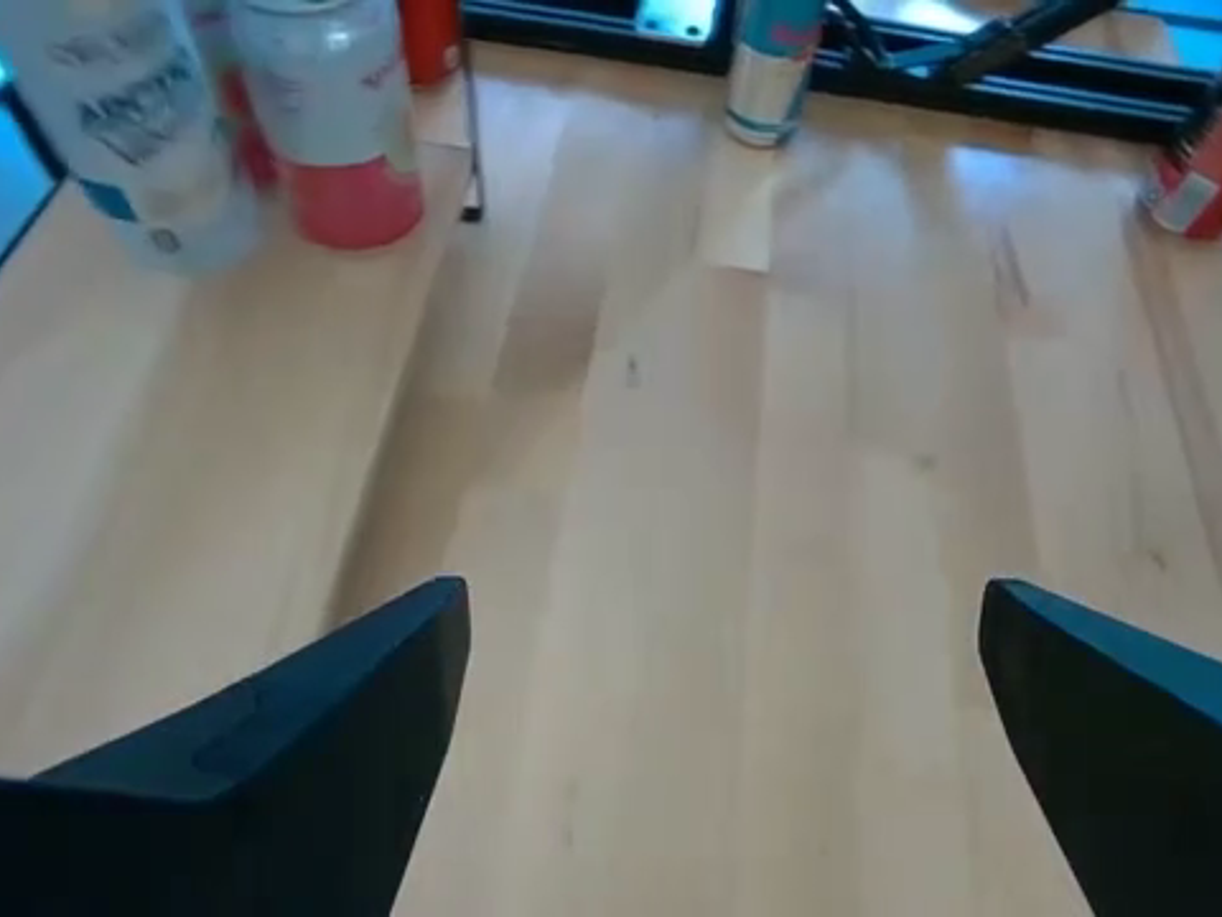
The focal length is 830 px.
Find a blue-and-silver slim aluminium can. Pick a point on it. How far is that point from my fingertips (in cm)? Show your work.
Where the fingertips would meet: at (722, 612), depth ≈ 11.0 cm
Blue-and-silver slim aluminium can: at (777, 39), depth ≈ 49.9 cm
Ahead = object depth - fingertip depth = 49.9 - 11.0 = 38.9 cm
Right of the fingertips ≈ 7.0 cm
Down from the fingertips ≈ -28.0 cm
Total distance = sqrt(ahead^2 + right^2 + down^2) = sqrt(38.9^2 + 7.0^2 + (-28.0)^2) = 48.4 cm
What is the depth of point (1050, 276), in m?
0.512
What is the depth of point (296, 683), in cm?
7.3
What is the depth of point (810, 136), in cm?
56.4
